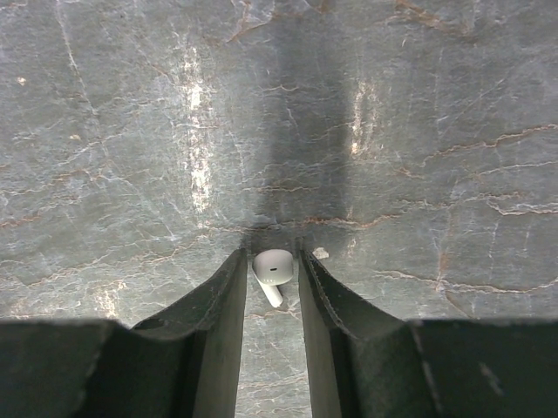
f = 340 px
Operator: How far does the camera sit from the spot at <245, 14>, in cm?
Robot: Maybe 11 cm.
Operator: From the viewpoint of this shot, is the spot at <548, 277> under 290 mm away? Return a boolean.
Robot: True
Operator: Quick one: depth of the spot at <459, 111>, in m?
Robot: 0.12 m from the camera.
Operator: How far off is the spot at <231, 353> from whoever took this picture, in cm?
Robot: Estimated at 9 cm.
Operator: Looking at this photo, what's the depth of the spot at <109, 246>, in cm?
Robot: It's roughly 16 cm from the lens.
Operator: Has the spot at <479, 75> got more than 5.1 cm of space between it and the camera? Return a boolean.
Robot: True
